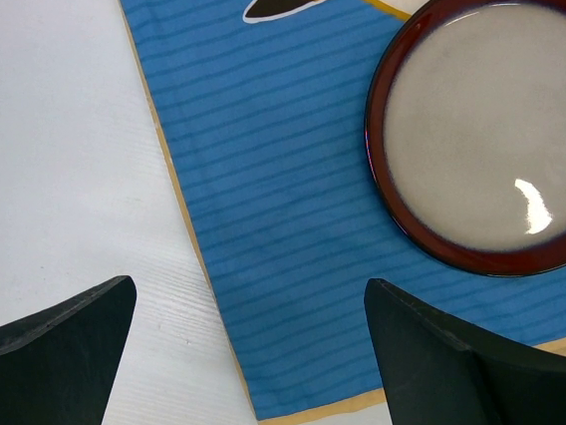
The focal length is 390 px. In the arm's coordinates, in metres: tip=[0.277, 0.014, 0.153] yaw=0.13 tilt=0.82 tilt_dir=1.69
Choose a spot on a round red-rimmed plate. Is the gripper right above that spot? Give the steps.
Round red-rimmed plate: pixel (477, 109)
Going straight down, the gripper lands at: (253, 253)
Gap right in the picture ≈ 0.158 m
Gap up in the picture ≈ 0.102 m
Picture right, in the arm's axes = (cos(yaw), sin(yaw)) = (cos(0.13), sin(0.13)) = (0.992, 0.130)
Picture up, in the arm's axes = (-sin(yaw), cos(yaw)) = (-0.130, 0.992)
Move = gap right × picture right + gap up × picture up = 0.158 × (0.992, 0.130) + 0.102 × (-0.130, 0.992) = (0.143, 0.122) m
Goal = tip + move = (0.277, 0.014) + (0.143, 0.122) = (0.420, 0.136) m
Length of the move = √(0.143² + 0.122²) = 0.188 m
Lined up (within 0.02 m)? 0.188 ≥ 0.02, so no
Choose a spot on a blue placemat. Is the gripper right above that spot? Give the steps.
Blue placemat: pixel (260, 102)
Going straight down, the gripper lands at: (253, 253)
Gap right in the picture ≈ 0.005 m
Gap up in the picture ≈ 0.107 m
Picture right, in the arm's axes = (cos(yaw), sin(yaw)) = (cos(0.13), sin(0.13)) = (0.992, 0.130)
Picture up, in the arm's axes = (-sin(yaw), cos(yaw)) = (-0.130, 0.992)
Move = gap right × picture right + gap up × picture up = 0.005 × (0.992, 0.130) + 0.107 × (-0.130, 0.992) = (-0.009, 0.107) m
Goal = tip + move = (0.277, 0.014) + (-0.009, 0.107) = (0.268, 0.121) m
Length of the move = √((-0.009)² + 0.107²) = 0.107 m
Lined up (within 0.02 m)? 0.107 ≥ 0.02, so no
